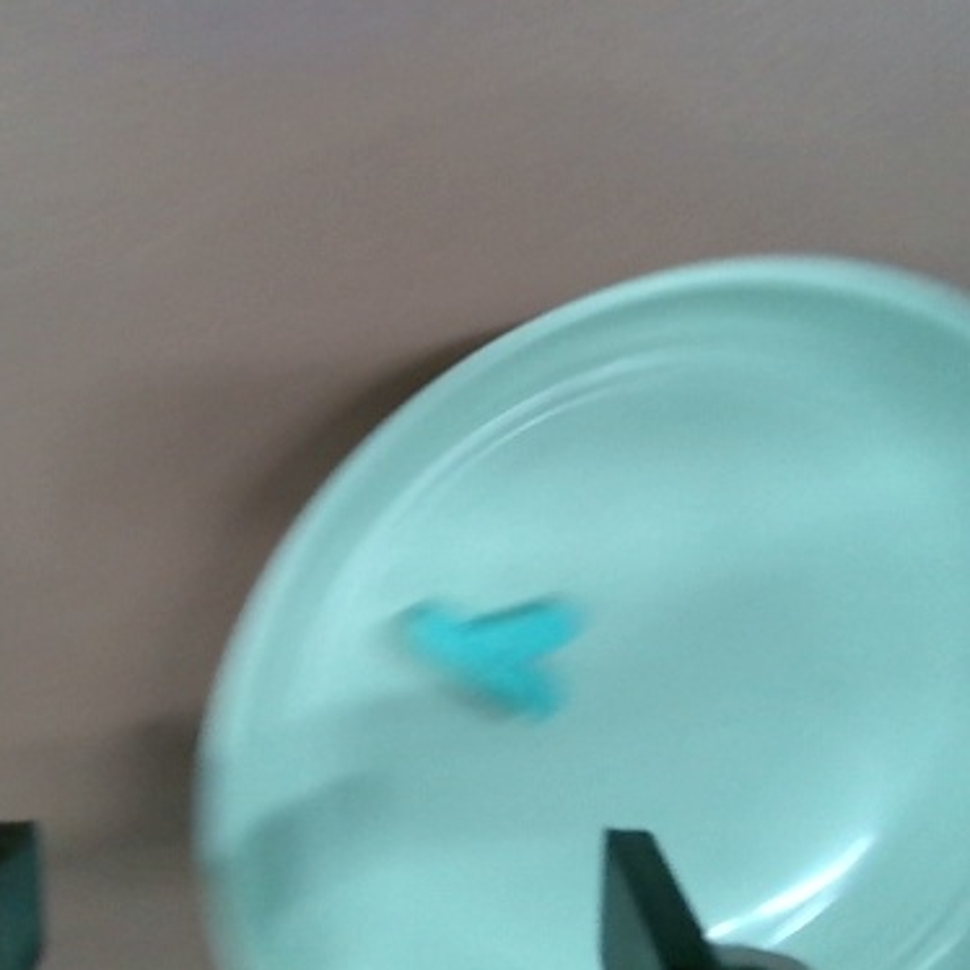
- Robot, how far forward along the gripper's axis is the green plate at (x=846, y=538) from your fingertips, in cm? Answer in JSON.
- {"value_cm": 4.9}
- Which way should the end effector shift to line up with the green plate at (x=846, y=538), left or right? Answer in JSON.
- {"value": "right"}
